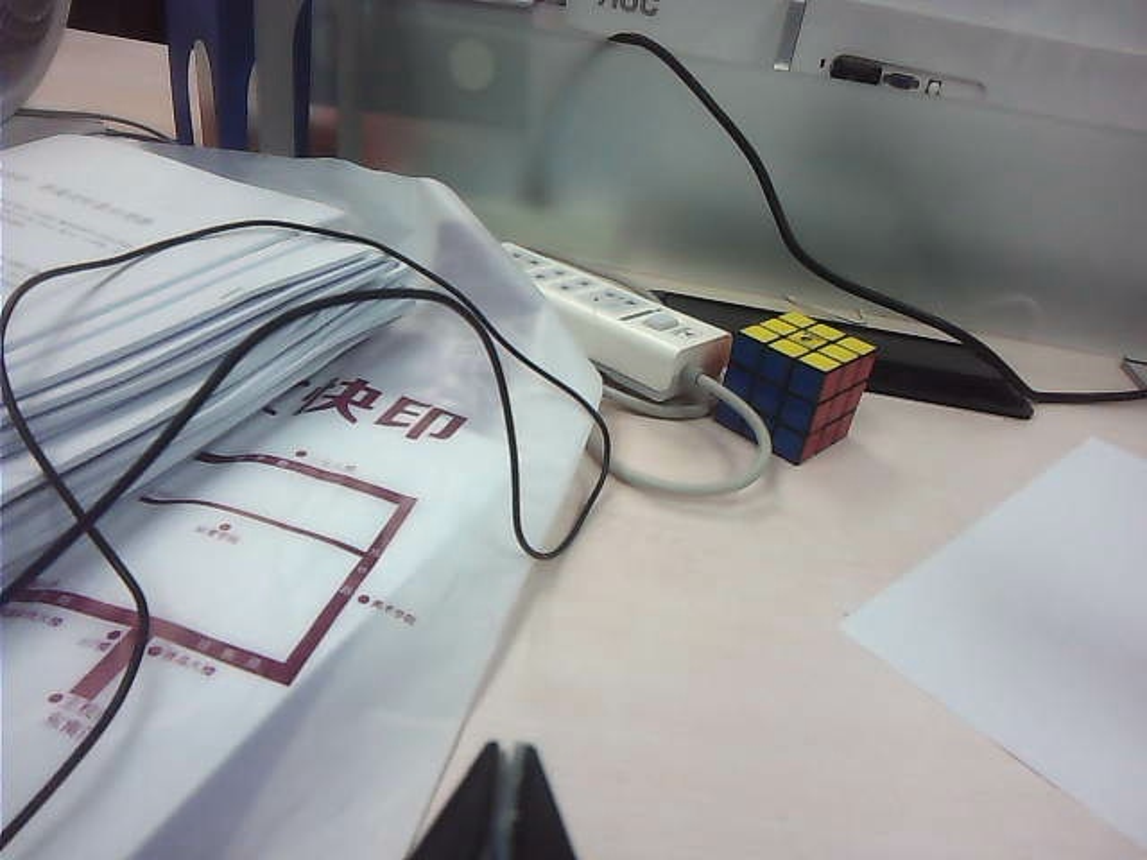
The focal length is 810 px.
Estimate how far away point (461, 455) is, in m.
0.349
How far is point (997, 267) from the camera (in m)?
0.630
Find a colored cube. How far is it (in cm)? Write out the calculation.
Location: (798, 368)
Opposite edges: (730, 359), (853, 412)
Size in pixels = √((853 - 730)² + (412 - 359)²) = 134 px
Real size ≈ 7.6 cm
Depth = focal length · real size / size in pixels = 810 · 7.6 / 134 = 45.9 cm
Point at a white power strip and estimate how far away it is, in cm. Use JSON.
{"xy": [638, 341], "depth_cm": 45.2}
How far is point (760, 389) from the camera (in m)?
0.438
